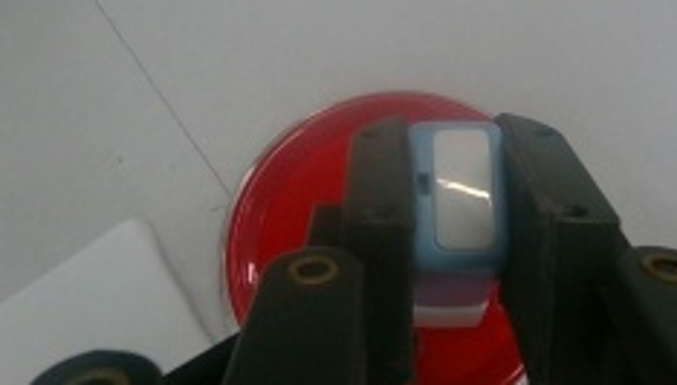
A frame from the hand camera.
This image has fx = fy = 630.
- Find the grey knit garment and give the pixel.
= no grey knit garment in view
- What's the z-distance of the point at x=530, y=47 from the camera, in centimetres? No need to be exact.
= 17
- Point to a small blue stamp.
= x=455, y=204
- When you look at this photo, can you tell me which of the two, the point at x=21, y=7 or the red dish at x=290, y=209, is positioned farther away from the camera that took it?
= point at x=21, y=7
